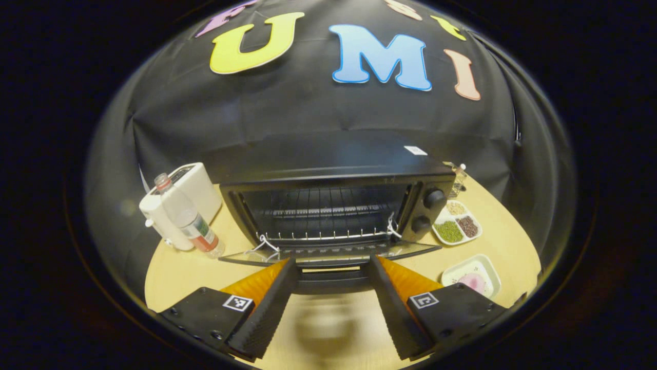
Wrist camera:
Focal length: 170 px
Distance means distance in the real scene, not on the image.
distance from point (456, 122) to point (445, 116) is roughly 2.6 in
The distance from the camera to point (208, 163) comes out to 19.2 in.
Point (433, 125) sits 18.0 in from the camera.
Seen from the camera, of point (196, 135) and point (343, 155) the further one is point (196, 135).
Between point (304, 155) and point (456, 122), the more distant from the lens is point (456, 122).
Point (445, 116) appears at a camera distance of 17.1 in.
